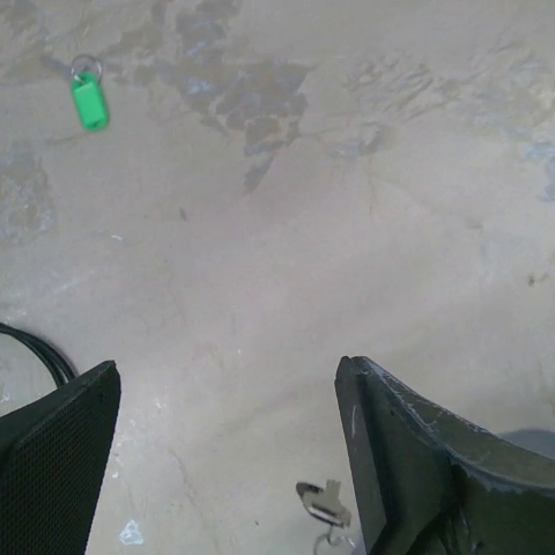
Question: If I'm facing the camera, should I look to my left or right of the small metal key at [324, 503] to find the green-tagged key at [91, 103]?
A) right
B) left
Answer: A)

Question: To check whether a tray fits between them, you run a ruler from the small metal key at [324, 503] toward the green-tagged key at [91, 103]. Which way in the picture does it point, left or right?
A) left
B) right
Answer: A)

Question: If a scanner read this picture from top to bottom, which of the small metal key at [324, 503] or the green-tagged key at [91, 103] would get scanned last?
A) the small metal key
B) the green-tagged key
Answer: A)

